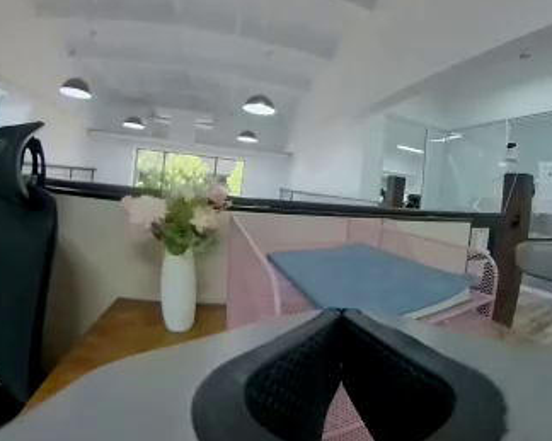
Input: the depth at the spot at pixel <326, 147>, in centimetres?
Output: I'd say 454 cm.
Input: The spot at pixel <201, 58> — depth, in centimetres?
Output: 442 cm.
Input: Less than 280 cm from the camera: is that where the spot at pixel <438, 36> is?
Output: Yes.
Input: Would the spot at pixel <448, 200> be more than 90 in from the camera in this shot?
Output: Yes.
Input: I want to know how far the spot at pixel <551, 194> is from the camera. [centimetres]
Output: Its depth is about 193 cm.
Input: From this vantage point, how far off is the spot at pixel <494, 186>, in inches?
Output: The spot at pixel <494, 186> sits about 110 in away.
